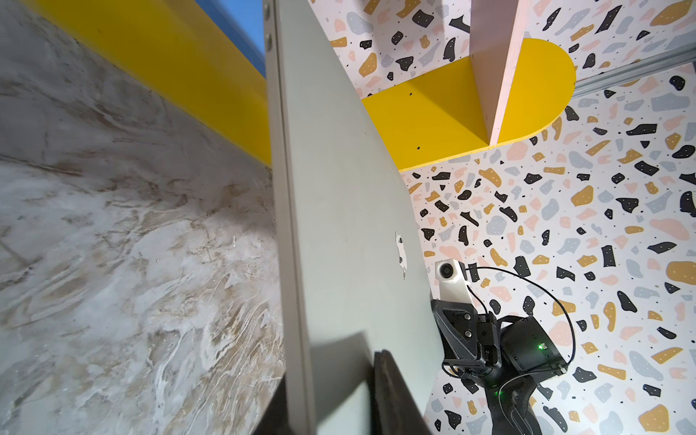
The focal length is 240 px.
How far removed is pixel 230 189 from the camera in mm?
374

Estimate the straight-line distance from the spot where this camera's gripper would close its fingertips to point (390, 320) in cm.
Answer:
4.1

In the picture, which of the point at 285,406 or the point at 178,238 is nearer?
the point at 285,406

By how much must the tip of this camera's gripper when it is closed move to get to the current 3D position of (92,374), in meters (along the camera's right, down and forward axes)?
(-0.218, 0.069, 0.116)

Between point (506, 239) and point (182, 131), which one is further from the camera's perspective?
point (506, 239)

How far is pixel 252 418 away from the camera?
1.174 ft

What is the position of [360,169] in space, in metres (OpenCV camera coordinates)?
(0.010, -0.031, 0.141)

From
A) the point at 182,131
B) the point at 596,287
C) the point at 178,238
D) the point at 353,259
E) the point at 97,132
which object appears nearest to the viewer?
the point at 353,259

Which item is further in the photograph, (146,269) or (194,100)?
(194,100)

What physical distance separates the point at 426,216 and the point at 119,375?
76.5 centimetres

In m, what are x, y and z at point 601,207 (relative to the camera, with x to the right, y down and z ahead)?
(0.658, -0.048, 0.621)

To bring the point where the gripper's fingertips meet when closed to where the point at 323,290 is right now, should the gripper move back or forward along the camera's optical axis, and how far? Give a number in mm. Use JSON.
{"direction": "back", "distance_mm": 19}

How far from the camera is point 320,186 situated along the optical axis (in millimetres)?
90

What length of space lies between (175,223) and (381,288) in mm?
279

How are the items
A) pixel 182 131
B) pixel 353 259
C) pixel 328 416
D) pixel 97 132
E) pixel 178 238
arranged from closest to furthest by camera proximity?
pixel 328 416 < pixel 353 259 < pixel 97 132 < pixel 178 238 < pixel 182 131

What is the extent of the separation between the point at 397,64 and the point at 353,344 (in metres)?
0.664

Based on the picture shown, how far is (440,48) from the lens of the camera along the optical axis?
1.826 ft

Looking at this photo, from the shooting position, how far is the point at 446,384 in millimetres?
686

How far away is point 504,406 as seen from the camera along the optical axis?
34.5cm

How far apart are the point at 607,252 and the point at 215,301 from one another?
0.868m

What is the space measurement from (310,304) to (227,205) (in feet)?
1.126

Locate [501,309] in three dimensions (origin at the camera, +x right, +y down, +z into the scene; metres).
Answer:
(0.439, 0.213, 0.677)

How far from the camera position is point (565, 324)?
0.607 metres

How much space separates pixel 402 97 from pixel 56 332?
59.4cm

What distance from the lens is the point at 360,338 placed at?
91 mm

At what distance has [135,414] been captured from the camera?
234 mm

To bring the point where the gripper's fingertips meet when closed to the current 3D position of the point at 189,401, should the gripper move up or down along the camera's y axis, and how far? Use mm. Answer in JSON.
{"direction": "down", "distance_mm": 137}
